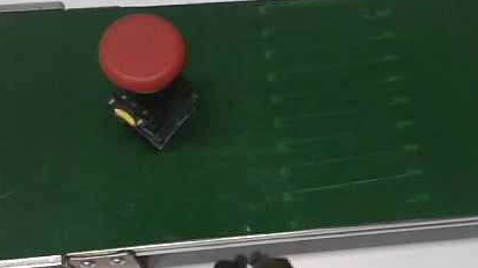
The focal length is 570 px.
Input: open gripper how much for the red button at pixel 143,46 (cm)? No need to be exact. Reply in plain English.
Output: Best guess: 4 centimetres.
